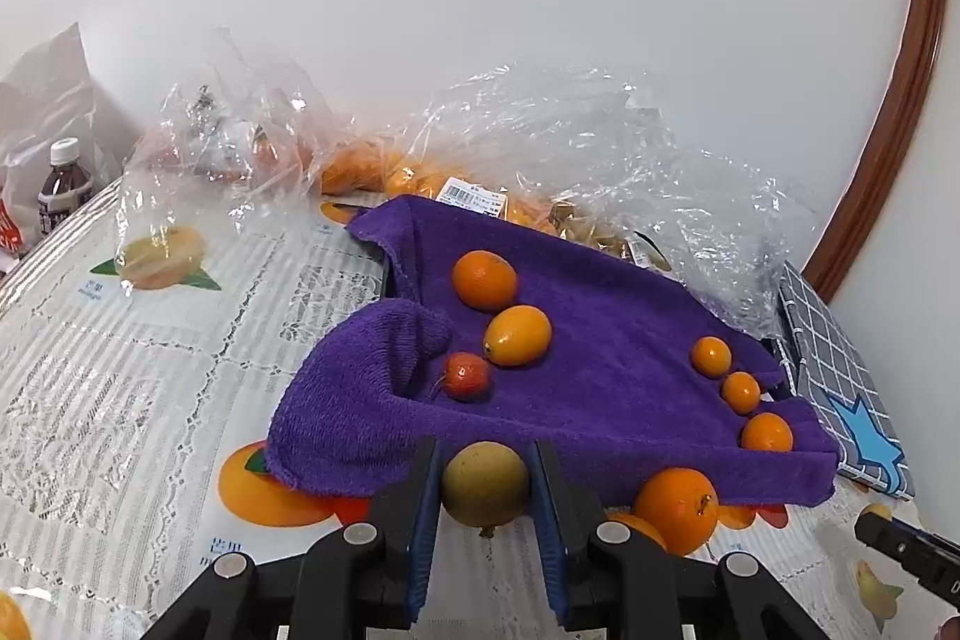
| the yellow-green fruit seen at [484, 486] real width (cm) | 2.4 |
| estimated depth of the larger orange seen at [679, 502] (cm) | 16.0 |
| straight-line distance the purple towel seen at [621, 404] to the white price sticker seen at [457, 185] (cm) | 24.3 |
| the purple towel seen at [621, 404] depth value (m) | 0.250 |
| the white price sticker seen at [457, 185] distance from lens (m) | 0.374 |
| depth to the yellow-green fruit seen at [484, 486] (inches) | 4.2 |
